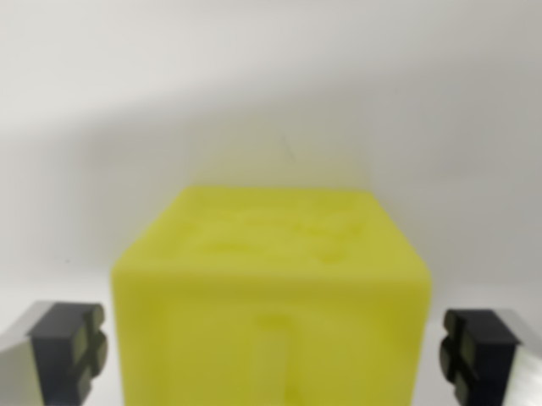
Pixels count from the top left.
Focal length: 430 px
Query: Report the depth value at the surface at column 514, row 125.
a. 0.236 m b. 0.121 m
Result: b
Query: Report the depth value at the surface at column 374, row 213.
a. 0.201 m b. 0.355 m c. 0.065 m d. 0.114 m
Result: d
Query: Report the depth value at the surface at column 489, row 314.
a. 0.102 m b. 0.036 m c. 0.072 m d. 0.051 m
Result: a
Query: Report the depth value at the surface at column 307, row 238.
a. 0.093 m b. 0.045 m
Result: a
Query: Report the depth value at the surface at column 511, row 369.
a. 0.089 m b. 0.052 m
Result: a
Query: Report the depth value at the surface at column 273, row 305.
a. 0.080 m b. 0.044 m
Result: a
